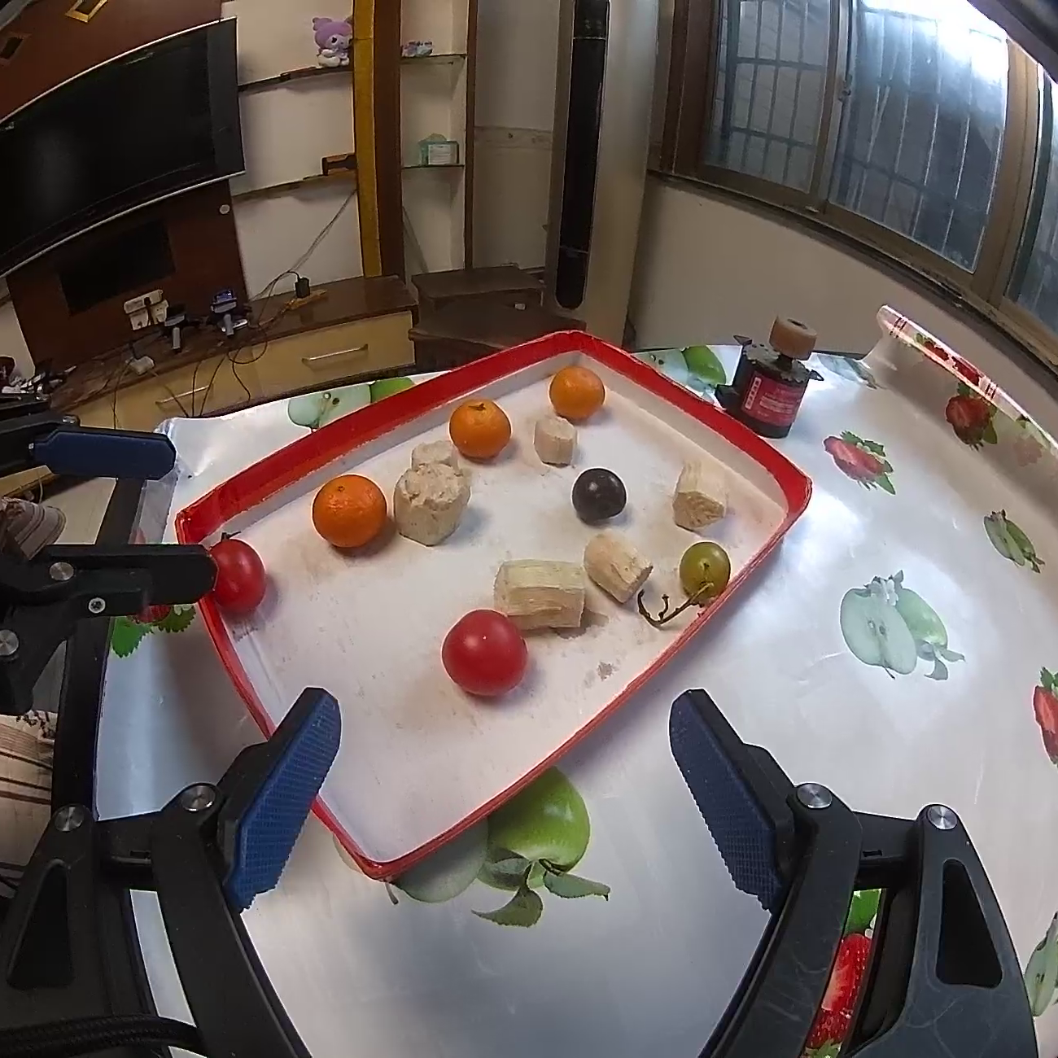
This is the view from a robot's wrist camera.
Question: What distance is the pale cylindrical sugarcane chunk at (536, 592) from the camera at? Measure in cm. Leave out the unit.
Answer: 20.1

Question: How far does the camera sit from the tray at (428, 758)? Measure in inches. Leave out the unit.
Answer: 7.0

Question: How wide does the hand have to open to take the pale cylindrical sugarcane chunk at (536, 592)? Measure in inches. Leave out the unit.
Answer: 1.4

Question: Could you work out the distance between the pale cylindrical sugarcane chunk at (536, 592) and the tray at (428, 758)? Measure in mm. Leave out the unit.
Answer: 78

